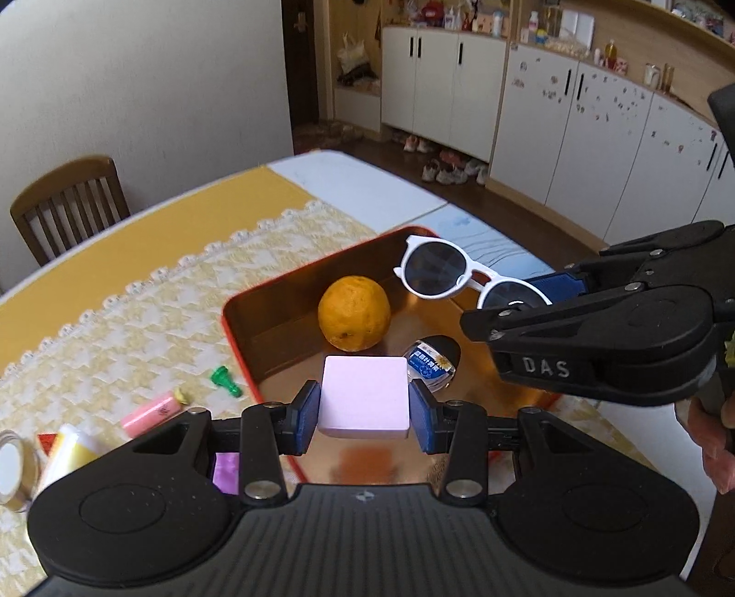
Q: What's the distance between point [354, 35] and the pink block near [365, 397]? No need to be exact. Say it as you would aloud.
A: Three hundred twenty centimetres
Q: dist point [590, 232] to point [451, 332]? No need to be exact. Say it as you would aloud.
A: One hundred seventy-seven centimetres
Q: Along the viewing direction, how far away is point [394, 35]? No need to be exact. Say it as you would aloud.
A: One hundred eighty-two centimetres
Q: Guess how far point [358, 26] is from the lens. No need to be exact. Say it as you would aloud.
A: Two hundred twenty-four centimetres
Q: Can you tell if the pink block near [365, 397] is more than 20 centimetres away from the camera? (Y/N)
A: N
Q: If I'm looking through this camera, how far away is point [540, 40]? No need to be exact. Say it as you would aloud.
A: One hundred twenty-six centimetres
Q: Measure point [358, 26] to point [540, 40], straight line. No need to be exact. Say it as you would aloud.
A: One hundred seventy centimetres
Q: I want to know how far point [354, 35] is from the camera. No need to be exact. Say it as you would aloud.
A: Two hundred twenty-nine centimetres
